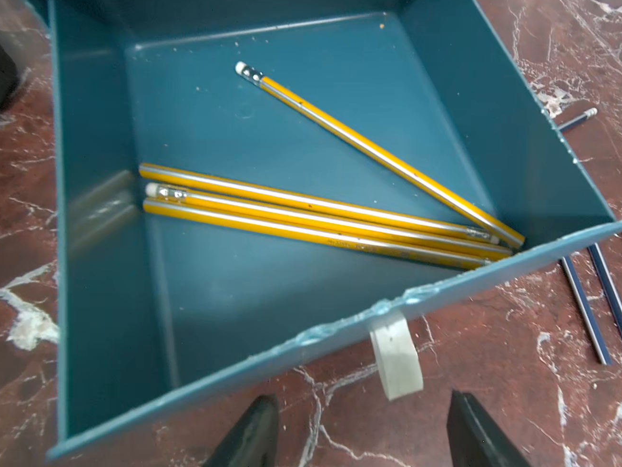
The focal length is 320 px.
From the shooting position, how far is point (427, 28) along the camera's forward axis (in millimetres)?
187

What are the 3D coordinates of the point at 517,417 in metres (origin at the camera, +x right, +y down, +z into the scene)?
(0.135, 0.112, 0.191)

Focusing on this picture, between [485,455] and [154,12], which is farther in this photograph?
[154,12]

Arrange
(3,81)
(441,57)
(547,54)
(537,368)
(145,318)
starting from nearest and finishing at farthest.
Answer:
(145,318) → (441,57) → (537,368) → (3,81) → (547,54)

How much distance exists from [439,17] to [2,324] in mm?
319

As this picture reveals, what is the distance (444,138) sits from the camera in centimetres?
18.7

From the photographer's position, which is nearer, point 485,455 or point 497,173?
point 485,455

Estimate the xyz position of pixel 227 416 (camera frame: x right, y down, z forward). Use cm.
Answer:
(-4.7, 10.2, 20.5)

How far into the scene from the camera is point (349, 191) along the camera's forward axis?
17.5 centimetres

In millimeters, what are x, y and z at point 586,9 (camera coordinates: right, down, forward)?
(369, -282, 367)

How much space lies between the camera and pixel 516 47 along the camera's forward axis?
0.337 metres

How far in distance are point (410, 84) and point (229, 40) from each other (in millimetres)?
117

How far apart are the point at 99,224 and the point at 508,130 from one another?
0.179 metres

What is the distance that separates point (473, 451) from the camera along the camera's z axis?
0.072m

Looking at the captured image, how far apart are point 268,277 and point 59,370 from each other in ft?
0.268

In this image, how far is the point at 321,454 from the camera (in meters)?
0.193

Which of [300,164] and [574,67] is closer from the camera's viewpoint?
[300,164]

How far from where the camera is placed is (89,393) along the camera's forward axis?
9.9 centimetres

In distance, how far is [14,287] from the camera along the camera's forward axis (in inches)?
9.65

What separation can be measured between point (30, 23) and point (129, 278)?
360 mm

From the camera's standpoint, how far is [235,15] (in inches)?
7.80

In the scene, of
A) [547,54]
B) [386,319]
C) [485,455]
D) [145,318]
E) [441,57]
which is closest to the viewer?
[485,455]

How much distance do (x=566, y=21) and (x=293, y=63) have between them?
402 millimetres
